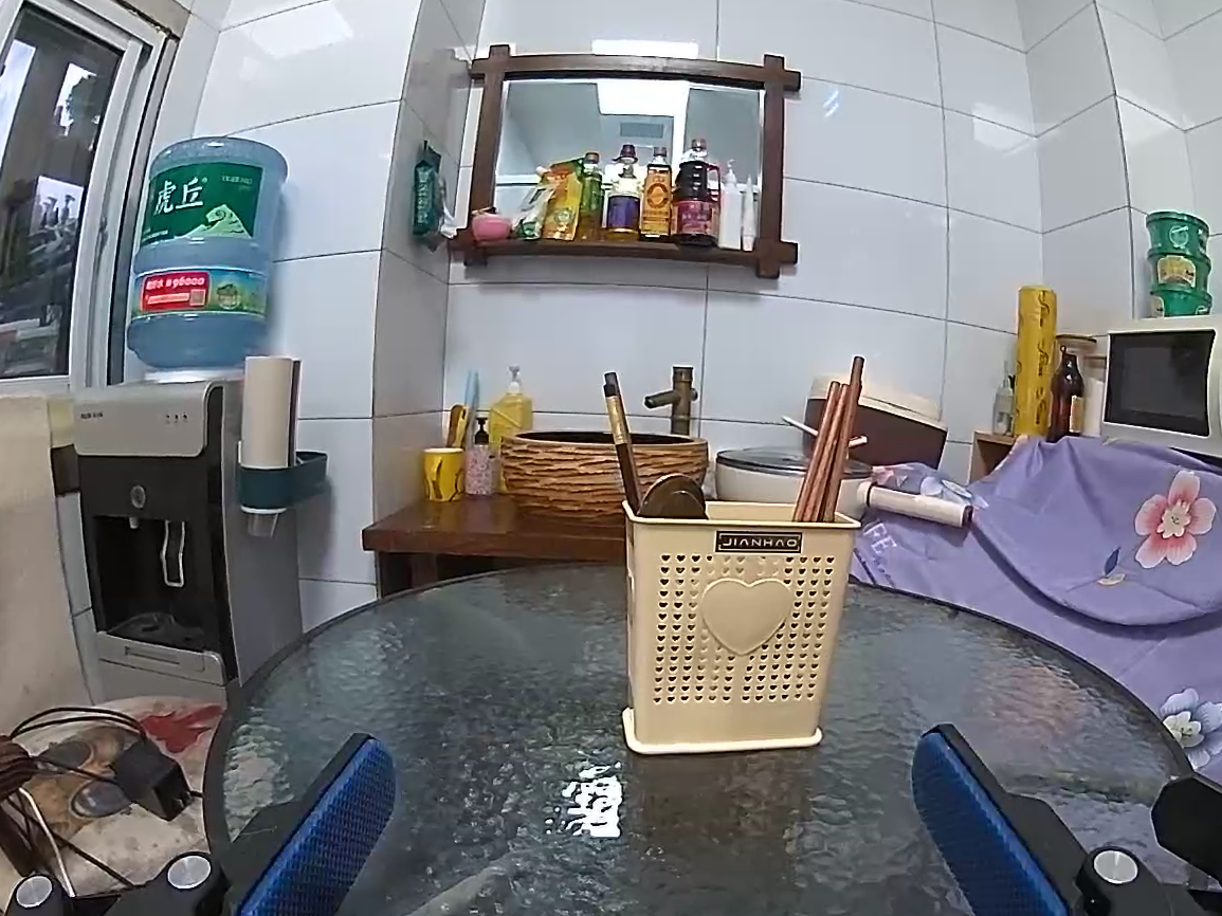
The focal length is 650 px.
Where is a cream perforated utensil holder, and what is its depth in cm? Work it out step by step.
Pixel: (735, 597)
Edge pixels: (629, 626), (837, 630)
Size in the image = √((837 − 629)² + (630 − 626)²) = 208 px
Physical size ≈ 13.4 cm
Depth = focal length × physical size / size in the image = 650 × 13.4 / 208 = 41.9 cm
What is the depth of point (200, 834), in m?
0.391
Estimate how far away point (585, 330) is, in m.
1.407
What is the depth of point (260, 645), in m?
0.962
